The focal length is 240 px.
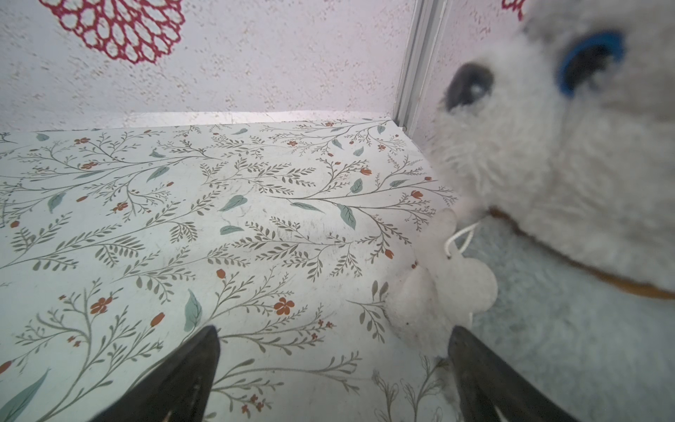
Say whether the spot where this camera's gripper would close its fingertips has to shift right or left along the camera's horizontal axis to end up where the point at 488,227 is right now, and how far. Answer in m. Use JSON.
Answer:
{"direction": "right", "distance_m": 0.074}

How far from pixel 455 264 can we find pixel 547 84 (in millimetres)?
76

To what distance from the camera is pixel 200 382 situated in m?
0.08

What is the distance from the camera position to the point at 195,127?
0.41 m

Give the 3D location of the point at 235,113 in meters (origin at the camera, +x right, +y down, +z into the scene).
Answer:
(-0.188, -0.167, 0.448)

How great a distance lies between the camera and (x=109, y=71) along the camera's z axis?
1.219 ft

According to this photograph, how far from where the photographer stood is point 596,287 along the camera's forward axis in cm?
9.7

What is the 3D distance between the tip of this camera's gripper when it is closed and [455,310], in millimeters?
63

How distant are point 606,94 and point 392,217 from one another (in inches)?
8.34

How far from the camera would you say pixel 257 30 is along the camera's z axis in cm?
38.4

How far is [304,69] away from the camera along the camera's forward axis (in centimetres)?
43.3

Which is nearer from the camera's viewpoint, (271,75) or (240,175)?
(240,175)

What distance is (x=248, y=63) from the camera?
1.339 feet

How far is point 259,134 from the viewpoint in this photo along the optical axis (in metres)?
0.41

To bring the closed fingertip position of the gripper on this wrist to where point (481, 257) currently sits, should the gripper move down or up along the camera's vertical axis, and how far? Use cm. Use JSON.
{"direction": "up", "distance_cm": 2.8}

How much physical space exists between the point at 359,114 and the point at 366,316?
413mm

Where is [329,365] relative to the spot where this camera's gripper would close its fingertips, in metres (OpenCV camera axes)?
(-0.004, 0.052, 0.069)

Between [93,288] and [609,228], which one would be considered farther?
[93,288]

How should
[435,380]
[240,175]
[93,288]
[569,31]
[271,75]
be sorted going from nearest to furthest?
[569,31], [435,380], [93,288], [240,175], [271,75]

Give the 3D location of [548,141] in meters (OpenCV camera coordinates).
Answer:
(0.076, -0.022, 0.084)

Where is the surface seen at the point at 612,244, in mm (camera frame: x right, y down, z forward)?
(95, 12, 80)

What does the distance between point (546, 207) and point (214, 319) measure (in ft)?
0.69

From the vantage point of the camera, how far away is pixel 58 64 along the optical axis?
1.154ft

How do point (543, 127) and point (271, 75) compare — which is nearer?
point (543, 127)

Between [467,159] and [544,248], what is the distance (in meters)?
0.05

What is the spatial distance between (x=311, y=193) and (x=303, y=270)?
109 mm

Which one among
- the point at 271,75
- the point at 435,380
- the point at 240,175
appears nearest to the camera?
the point at 435,380
